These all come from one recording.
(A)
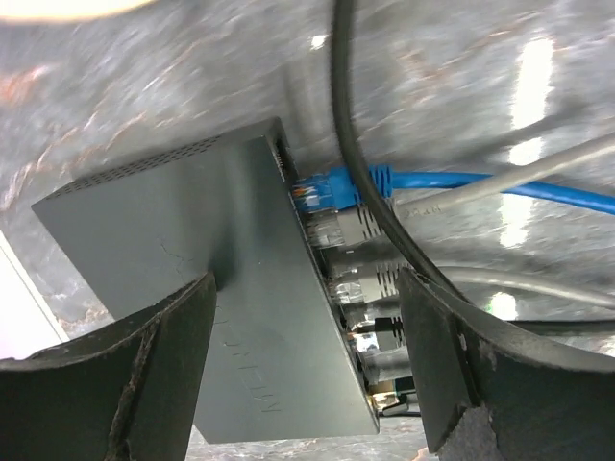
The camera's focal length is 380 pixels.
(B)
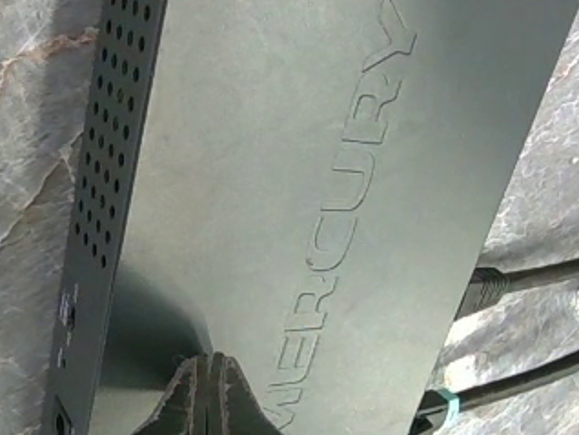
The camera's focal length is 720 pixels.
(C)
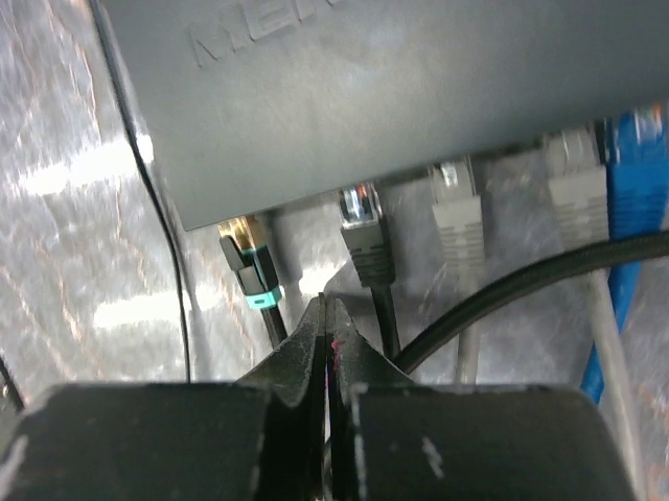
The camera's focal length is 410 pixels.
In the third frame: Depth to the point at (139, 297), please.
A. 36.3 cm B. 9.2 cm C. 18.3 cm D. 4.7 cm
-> C
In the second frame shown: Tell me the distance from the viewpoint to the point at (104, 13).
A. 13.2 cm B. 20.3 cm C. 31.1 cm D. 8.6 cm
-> A
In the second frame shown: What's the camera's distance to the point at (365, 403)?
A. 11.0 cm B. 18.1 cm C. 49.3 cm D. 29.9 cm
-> B
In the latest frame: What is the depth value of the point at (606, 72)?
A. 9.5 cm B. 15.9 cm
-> A
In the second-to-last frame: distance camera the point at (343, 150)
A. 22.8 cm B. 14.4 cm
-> B
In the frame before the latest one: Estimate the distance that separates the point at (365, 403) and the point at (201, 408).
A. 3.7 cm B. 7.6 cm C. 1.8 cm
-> B
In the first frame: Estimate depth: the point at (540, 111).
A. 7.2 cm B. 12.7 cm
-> B
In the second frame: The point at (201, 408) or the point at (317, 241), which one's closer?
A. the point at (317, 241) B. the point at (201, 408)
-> B
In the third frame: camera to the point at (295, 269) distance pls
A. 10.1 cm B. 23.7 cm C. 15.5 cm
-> C
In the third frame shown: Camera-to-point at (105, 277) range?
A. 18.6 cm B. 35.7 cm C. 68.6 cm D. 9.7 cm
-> A
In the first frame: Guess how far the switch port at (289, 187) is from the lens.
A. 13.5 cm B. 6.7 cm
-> A
